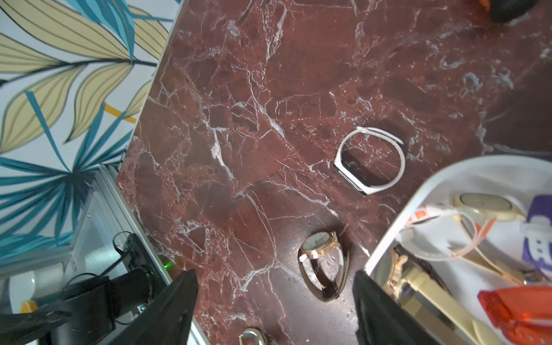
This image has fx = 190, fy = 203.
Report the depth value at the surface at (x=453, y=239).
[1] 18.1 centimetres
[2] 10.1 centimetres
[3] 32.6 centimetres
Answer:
1
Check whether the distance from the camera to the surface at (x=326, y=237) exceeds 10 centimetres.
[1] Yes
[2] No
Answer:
1
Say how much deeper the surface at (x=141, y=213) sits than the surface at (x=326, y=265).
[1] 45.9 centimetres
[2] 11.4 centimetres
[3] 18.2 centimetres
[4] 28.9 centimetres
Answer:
3
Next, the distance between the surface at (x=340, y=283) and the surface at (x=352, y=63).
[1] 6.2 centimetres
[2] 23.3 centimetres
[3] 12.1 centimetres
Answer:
2
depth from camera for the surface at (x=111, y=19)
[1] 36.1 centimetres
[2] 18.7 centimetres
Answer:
1
